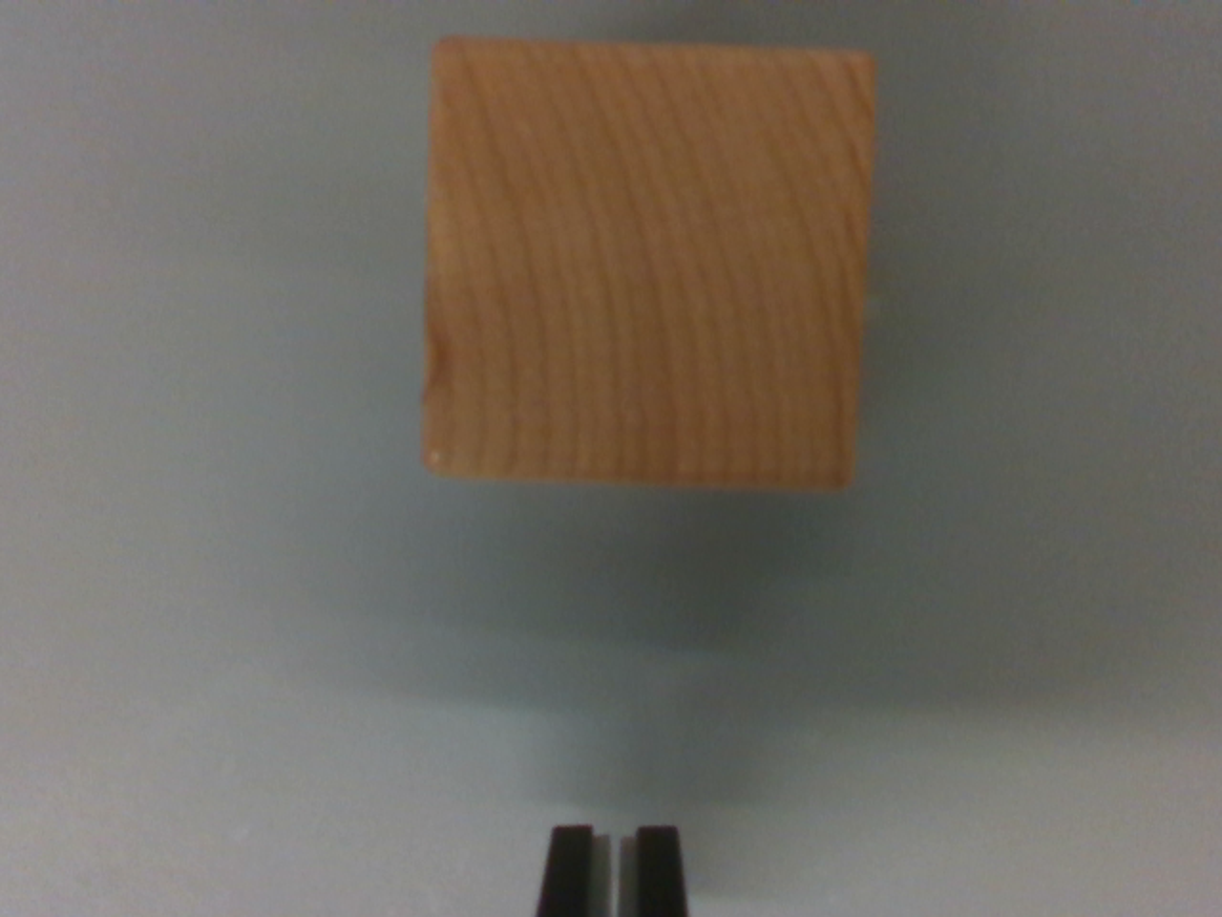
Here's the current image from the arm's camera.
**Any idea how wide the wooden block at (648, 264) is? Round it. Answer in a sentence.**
It measures about 4 centimeters.

